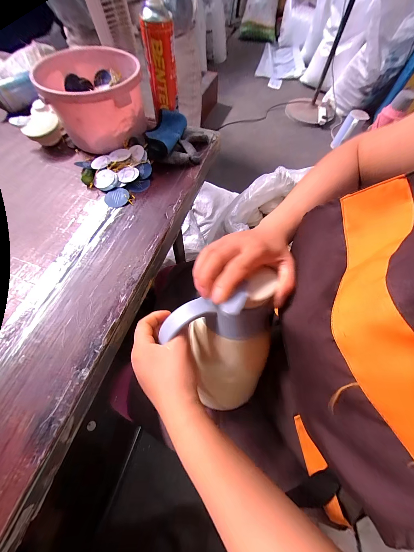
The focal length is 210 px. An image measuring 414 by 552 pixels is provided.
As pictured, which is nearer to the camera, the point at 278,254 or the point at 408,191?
the point at 408,191

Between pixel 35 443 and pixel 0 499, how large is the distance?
0.184 ft

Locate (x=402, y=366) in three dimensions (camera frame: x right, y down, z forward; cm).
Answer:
(11.1, 5.2, 11.8)

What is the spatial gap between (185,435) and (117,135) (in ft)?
1.962

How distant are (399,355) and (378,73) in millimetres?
2045

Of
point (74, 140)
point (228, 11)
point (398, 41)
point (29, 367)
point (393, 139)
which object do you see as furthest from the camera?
point (228, 11)

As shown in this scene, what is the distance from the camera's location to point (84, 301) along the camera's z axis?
35.4cm

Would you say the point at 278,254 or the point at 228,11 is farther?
the point at 228,11

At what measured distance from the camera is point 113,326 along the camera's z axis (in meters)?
0.342

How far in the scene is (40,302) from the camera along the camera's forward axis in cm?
35.1

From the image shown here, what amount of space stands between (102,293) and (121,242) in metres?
0.109

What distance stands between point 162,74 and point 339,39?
5.330 ft

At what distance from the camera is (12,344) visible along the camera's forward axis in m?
0.320

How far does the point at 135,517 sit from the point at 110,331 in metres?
0.914

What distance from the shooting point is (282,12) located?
5.298ft

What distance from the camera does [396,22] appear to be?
116.6cm

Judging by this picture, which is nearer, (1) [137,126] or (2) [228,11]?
(1) [137,126]

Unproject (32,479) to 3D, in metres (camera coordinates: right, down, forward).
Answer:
(-0.211, 0.247, 0.251)

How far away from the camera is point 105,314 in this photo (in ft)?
1.134

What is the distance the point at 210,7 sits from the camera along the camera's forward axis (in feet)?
4.633

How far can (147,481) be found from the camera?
833mm

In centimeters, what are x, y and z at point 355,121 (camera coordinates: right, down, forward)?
(96.7, -100.6, 134.3)

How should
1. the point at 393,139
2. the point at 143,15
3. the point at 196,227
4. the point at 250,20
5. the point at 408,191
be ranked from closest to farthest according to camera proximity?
1. the point at 408,191
2. the point at 393,139
3. the point at 143,15
4. the point at 196,227
5. the point at 250,20
